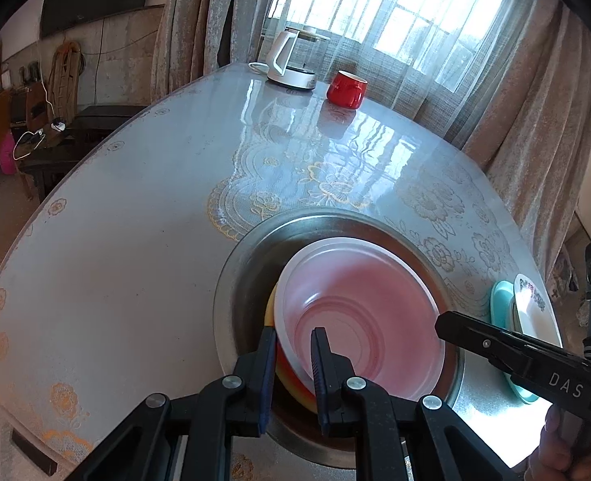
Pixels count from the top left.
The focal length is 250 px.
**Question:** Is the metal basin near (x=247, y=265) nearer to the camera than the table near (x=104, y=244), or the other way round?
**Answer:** The metal basin

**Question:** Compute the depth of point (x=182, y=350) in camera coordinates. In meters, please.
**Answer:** 0.142 m

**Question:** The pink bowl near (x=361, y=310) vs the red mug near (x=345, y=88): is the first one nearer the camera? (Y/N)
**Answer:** Y

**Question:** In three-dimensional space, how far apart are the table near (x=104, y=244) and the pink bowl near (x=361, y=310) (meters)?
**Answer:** 0.218 m

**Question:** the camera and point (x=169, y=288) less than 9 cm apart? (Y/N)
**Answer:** N

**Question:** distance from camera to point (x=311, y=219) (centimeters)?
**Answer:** 17.5 cm

